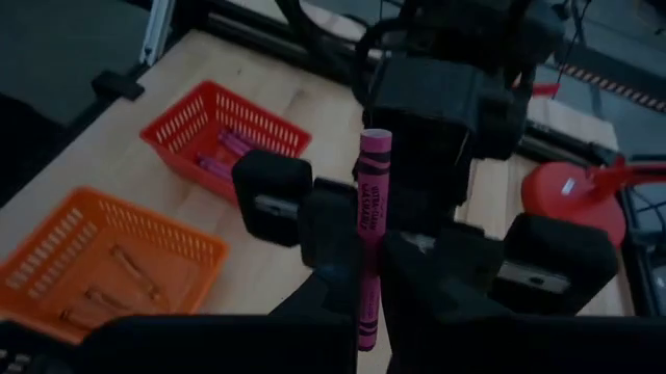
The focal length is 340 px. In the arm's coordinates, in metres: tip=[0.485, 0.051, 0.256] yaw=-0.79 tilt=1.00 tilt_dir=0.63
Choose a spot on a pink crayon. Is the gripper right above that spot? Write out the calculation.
Pink crayon: pixel (373, 165)
Spot straight below the gripper: (369, 245)
Error right in the picture ≈ -0.008 m
Error up in the picture ≈ 0.009 m
Picture right, in the arm's axes = (cos(yaw), sin(yaw)) = (cos(-0.79), sin(-0.79)) = (0.704, -0.710)
Picture up, in the arm's axes = (-sin(yaw), cos(yaw)) = (0.710, 0.704)
Move = error right × picture right + error up × picture up = -0.008 × (0.704, -0.710) + 0.009 × (0.710, 0.704) = (0.001, 0.012) m
New position = tip + move = (0.485, 0.051) + (0.001, 0.012) = (0.486, 0.063) m
Distance to move = √(0.001² + 0.012²) = 0.012 m
Lined up (within 0.02 m)? 0.012 < 0.02, so yes
